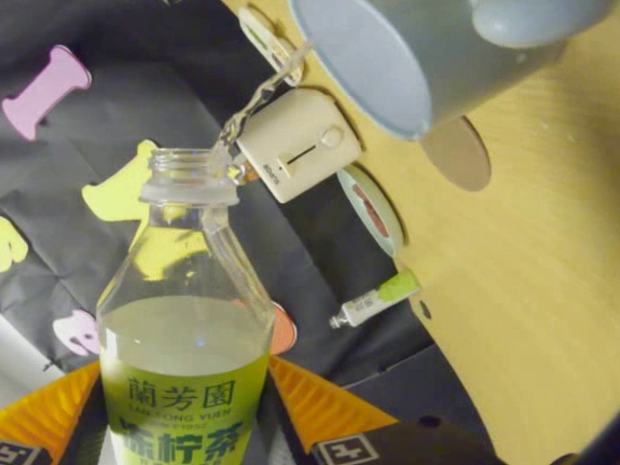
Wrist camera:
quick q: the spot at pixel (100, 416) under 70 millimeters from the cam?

no

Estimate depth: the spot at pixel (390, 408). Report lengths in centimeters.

99.9 centimeters

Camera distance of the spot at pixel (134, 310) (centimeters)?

9.2 centimeters

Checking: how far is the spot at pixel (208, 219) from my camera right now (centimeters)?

10.4 centimeters

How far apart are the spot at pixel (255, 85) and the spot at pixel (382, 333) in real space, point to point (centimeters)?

95.3 centimeters

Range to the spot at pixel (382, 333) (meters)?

1.140 meters

